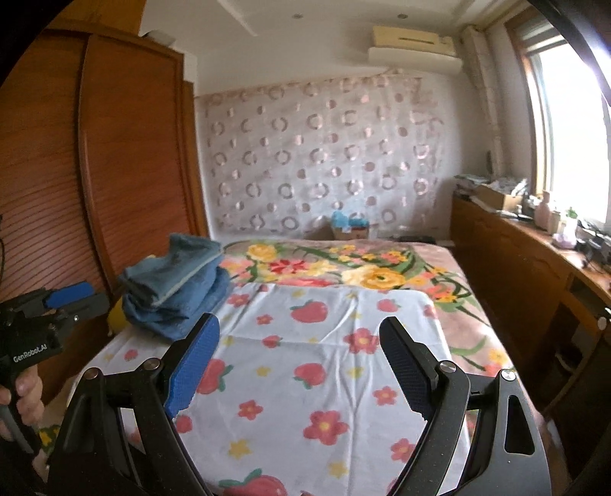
[request] I need to know: is pixel (191, 208) nearer the camera than pixel (114, 161) is?
[reply] no
[request] I'd like to know the distance between pixel (334, 344) and pixel (152, 239).
[reply] about 1051 millimeters
[request] Give me the range from the camera to pixel (311, 380).
[reply] about 316 millimeters
[request] Please report the distance between the lens and pixel (334, 344).
[reply] about 384 millimeters
[request] Between pixel (191, 208) and pixel (311, 380), how far is it?
[reply] about 1318 millimeters
[request] Which is further into the scene, pixel (152, 239) or pixel (243, 375)?
[reply] pixel (152, 239)
